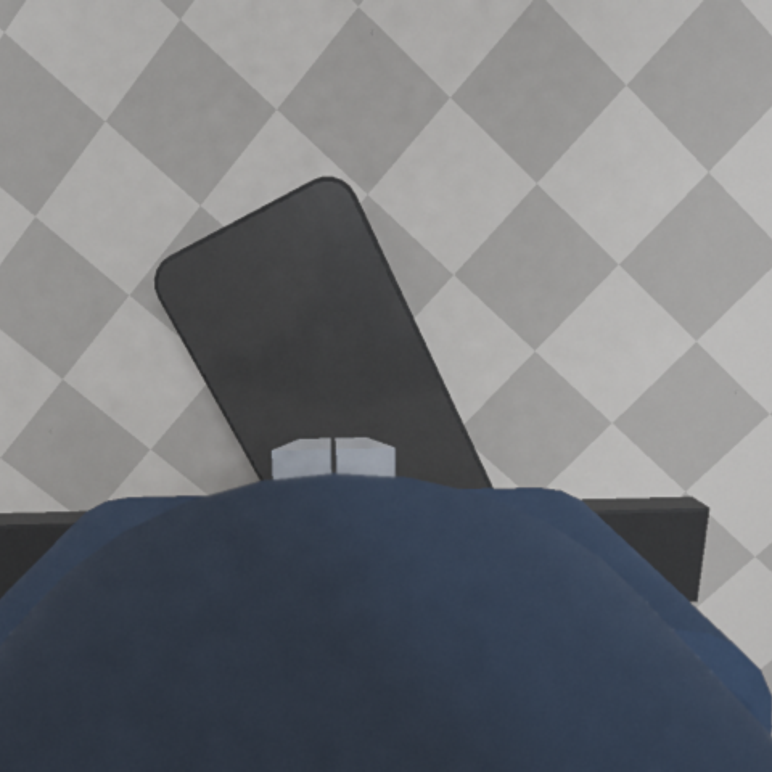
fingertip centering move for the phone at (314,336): 0 inches to the left, then 1 inch up
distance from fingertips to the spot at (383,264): 3 inches
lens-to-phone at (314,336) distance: 8 inches
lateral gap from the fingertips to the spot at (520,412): 3 inches to the right
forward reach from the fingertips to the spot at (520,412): 2 inches
